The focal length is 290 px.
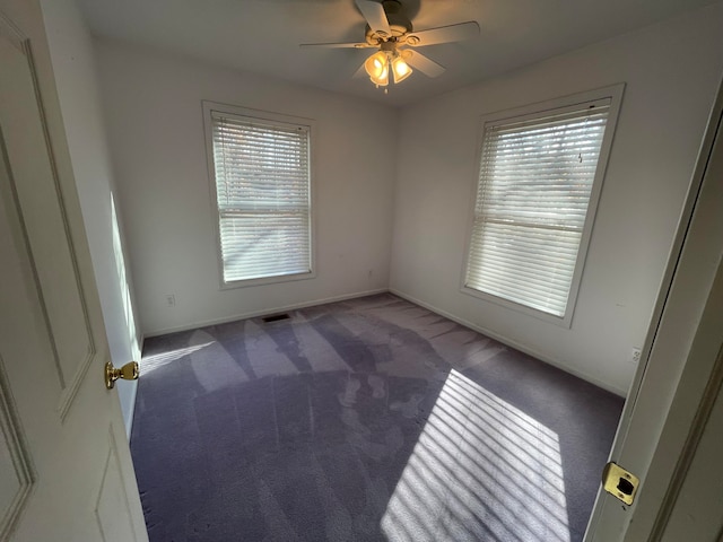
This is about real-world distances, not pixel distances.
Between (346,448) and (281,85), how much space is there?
3.24 metres

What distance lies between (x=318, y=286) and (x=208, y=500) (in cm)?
254

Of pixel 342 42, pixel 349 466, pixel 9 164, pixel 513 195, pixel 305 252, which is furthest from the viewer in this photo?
pixel 305 252

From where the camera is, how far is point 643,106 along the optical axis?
6.34 ft

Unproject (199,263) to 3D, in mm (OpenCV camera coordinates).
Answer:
(-1630, -74, 2945)

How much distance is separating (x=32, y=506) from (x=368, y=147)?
3.81 metres

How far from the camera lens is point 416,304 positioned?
12.8ft

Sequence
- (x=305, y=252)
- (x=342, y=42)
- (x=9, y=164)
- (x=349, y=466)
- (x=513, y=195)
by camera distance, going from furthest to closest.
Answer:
(x=305, y=252) → (x=513, y=195) → (x=342, y=42) → (x=349, y=466) → (x=9, y=164)

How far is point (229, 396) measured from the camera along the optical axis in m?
2.08

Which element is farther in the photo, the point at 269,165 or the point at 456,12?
the point at 269,165

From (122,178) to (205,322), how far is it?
1501 millimetres

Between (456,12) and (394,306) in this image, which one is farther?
(394,306)

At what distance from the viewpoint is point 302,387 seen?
2.19 meters

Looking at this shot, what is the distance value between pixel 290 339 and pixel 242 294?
0.83 m

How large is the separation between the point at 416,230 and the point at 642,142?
2196 mm

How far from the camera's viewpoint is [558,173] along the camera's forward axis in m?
2.39

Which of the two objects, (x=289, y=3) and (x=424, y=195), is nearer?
(x=289, y=3)

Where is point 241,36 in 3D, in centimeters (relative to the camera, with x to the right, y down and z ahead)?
(-88, -172, 215)

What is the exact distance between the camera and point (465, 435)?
5.95 ft

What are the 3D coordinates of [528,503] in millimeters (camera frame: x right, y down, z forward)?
(806, 1123, 1417)

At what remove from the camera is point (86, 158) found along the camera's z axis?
1.62 m

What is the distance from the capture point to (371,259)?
162 inches

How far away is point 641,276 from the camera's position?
206 centimetres
